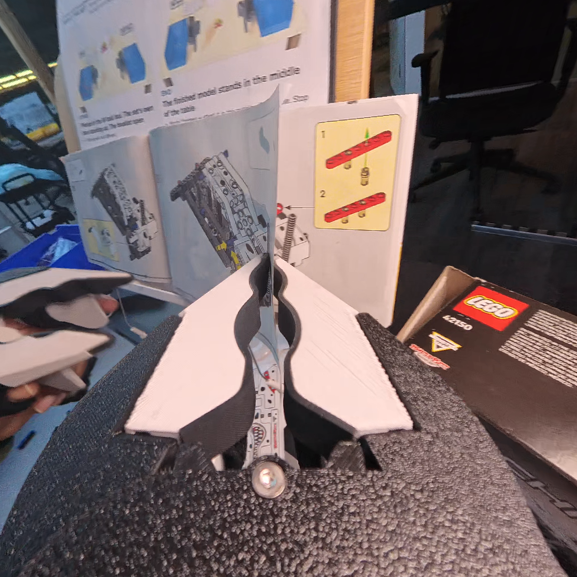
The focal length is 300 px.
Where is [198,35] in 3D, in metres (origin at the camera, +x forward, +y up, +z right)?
(0.191, 0.164, -0.059)

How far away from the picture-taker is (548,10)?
4.157 ft

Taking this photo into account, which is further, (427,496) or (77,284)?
(77,284)

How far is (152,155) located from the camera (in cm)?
23.7

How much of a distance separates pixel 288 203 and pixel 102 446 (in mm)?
159

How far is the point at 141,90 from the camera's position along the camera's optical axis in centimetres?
23.2

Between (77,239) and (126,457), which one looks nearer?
(126,457)

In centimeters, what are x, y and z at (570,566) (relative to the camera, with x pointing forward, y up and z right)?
(16.9, -14.8, 15.0)

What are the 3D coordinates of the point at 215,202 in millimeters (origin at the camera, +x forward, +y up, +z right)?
(196, 57, -49)

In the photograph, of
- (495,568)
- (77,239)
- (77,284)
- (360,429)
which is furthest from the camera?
(77,239)

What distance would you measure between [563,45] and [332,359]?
6.702 feet

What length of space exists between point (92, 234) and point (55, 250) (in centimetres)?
47.7

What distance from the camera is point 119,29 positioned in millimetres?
227

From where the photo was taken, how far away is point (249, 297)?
4.04 inches

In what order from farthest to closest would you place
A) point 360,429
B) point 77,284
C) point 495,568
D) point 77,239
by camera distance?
1. point 77,239
2. point 77,284
3. point 360,429
4. point 495,568

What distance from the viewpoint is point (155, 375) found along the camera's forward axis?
0.242 ft

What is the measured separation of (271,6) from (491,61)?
1.864m

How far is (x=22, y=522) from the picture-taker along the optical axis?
4.7 cm

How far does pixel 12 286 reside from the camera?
200mm

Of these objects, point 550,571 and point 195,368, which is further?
point 195,368

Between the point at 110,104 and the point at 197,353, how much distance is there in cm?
28.7

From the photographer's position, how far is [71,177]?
12.89 inches

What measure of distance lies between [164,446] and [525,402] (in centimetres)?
17.7
